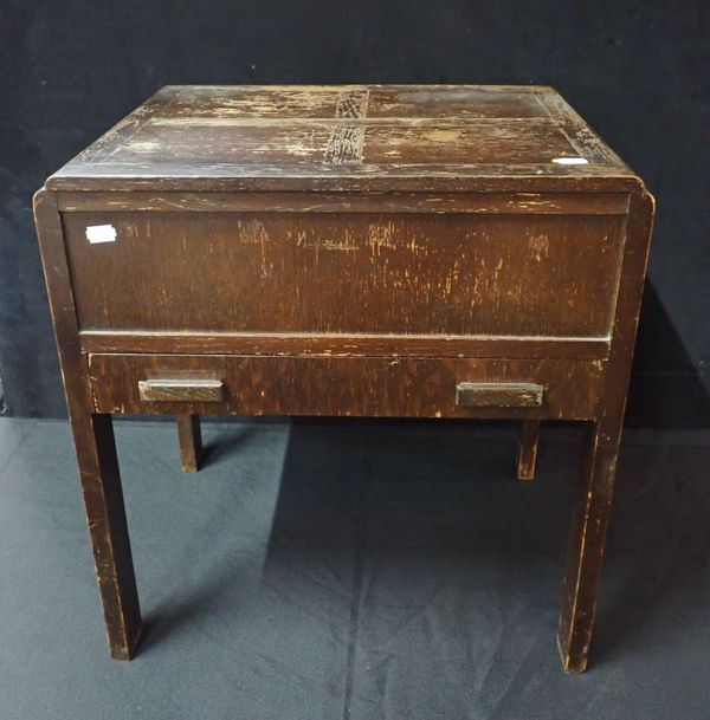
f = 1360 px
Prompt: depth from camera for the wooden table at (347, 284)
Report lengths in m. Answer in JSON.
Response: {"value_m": 1.25}

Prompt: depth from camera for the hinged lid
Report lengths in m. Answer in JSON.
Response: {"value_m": 1.33}

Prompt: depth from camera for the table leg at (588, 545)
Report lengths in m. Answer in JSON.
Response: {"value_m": 1.36}

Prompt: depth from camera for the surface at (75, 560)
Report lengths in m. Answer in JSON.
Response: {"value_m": 1.61}

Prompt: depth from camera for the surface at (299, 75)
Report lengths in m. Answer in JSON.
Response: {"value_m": 1.68}

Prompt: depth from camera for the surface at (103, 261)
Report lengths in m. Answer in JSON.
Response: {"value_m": 1.25}

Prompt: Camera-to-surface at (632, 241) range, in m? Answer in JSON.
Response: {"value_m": 1.21}

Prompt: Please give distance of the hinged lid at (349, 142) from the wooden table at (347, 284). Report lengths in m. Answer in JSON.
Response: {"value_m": 0.16}

